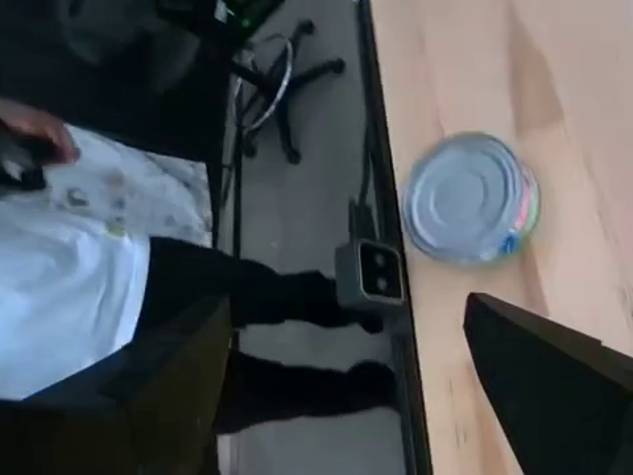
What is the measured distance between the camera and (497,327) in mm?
90

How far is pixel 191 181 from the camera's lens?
7.219ft

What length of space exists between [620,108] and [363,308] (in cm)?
19.8

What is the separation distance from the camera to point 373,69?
16.37 inches

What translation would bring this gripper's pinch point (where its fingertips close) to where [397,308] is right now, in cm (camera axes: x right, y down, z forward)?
(5.0, 3.4, 20.9)

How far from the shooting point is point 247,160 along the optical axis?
2216 mm

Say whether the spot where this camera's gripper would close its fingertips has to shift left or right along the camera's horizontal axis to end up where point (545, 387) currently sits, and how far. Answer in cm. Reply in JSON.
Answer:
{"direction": "right", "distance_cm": 3.0}

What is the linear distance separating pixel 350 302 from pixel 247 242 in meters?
1.785

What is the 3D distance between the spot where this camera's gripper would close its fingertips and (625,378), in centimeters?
5.8

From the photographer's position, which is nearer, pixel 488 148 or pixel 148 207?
pixel 488 148

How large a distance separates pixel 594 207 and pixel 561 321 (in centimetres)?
6.9

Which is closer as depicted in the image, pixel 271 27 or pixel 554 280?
pixel 554 280

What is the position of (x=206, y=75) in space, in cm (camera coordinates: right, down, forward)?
(-57.9, -84.9, 224.1)

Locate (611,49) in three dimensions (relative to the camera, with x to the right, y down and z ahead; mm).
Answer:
(180, -115, 260)

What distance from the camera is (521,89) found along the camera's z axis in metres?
0.298

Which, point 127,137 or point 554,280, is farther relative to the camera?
point 127,137

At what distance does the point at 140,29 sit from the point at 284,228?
1.024 m

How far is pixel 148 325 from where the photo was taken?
55.6 cm

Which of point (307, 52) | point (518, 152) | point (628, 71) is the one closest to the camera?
point (628, 71)

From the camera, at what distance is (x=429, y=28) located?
1.230 feet

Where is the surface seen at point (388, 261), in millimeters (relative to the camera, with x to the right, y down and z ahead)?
(54, 18, 320)

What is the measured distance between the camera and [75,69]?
177.0cm

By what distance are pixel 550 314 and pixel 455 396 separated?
0.082 meters

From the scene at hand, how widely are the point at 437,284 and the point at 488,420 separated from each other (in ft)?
0.311

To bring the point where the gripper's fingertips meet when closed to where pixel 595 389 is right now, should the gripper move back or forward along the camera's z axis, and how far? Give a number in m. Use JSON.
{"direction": "back", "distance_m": 0.045}

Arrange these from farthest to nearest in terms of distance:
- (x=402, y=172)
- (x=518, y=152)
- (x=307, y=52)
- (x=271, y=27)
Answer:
(x=271, y=27), (x=307, y=52), (x=402, y=172), (x=518, y=152)

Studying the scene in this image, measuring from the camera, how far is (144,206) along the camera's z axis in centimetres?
200.8
